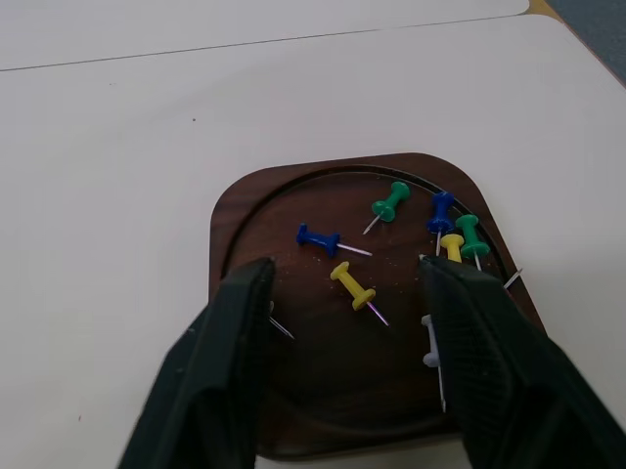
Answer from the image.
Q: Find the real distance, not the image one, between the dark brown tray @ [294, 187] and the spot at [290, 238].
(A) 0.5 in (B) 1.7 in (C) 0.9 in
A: (C)
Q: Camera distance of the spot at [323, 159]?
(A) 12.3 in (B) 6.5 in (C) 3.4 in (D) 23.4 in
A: (B)
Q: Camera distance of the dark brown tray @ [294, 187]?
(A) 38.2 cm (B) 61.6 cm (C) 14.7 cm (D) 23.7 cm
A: (C)
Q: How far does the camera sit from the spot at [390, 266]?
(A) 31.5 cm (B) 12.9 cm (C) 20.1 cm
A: (B)
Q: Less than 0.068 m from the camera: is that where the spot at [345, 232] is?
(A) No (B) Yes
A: (A)
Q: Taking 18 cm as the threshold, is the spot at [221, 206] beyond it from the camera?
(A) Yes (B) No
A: (B)
